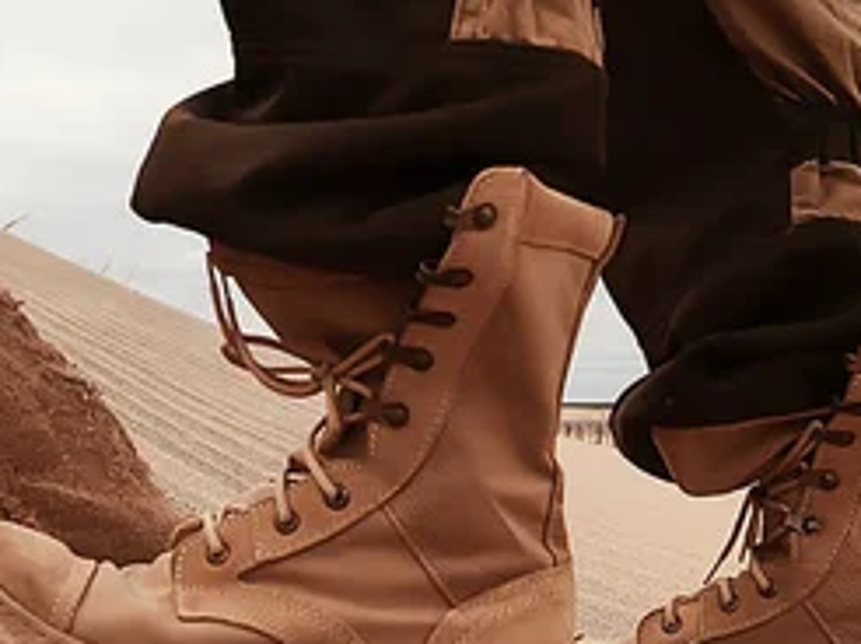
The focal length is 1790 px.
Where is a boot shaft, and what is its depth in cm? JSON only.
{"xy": [432, 421], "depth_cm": 80.4}
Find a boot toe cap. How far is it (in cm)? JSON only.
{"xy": [26, 568], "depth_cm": 83.7}
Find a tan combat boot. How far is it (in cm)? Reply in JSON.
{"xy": [369, 519], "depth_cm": 80.9}
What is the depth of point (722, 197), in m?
1.031
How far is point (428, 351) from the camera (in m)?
0.798
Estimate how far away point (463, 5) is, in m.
0.787
